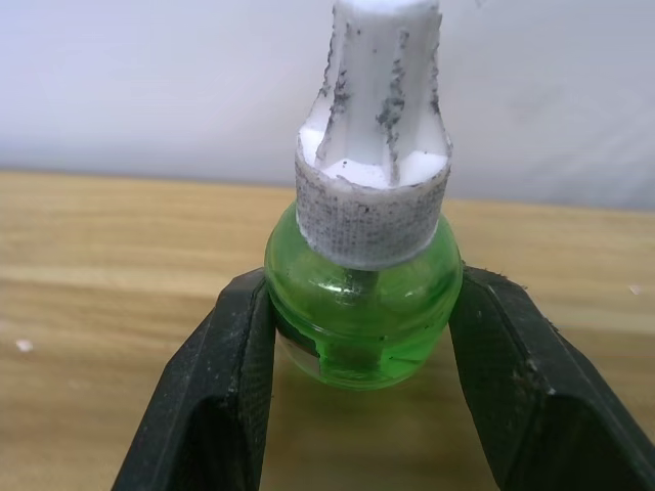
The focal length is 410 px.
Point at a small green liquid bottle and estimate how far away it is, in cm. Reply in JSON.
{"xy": [360, 329], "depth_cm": 7.0}
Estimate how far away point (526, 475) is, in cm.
6.3
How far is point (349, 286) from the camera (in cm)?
6.8
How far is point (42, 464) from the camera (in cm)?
9.1
